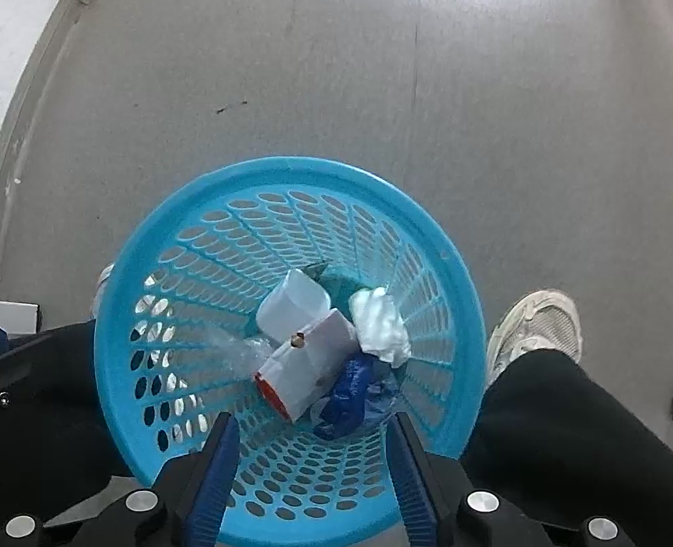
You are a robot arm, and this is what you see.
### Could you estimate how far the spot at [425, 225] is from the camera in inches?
9.6 inches

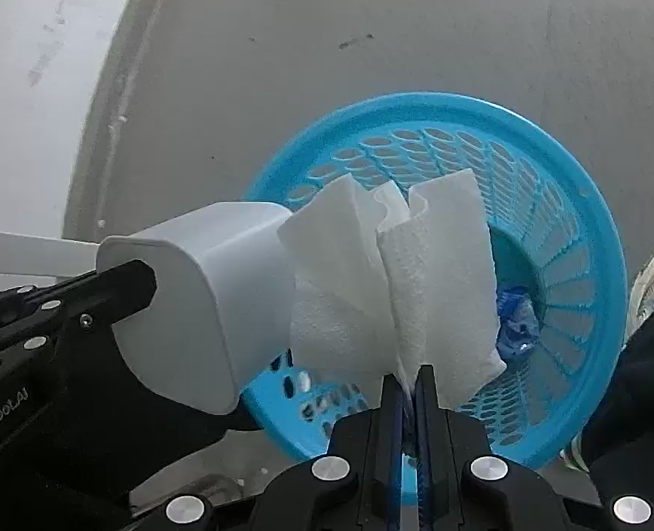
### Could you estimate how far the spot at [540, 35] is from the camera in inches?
18.6 inches

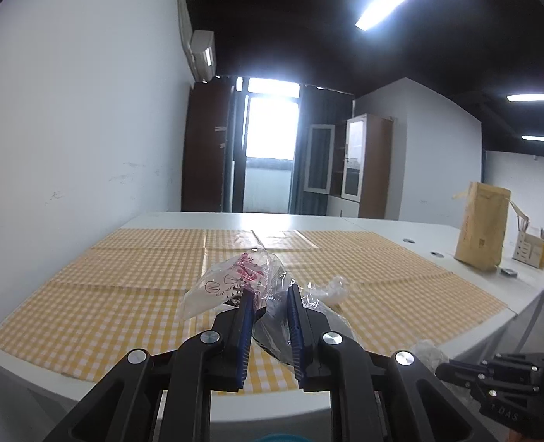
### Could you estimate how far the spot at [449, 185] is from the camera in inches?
99.9 inches

